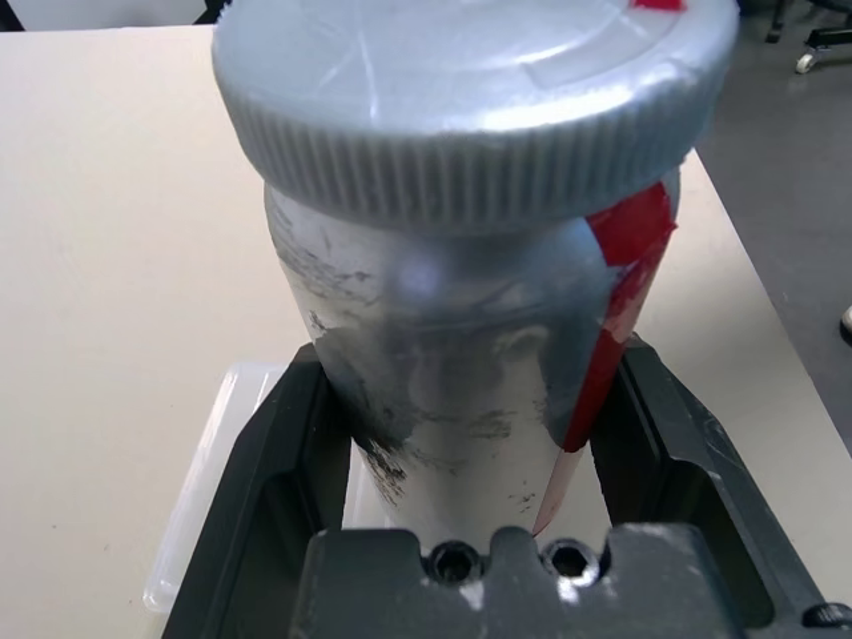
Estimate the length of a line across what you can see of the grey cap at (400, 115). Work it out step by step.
True size ≈ 5.5 cm
Endpoints: (230, 115), (708, 115)
Apparent size = 708 - 230 = 478 px
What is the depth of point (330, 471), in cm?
10.5
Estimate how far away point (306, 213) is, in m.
0.069
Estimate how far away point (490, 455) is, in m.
0.098
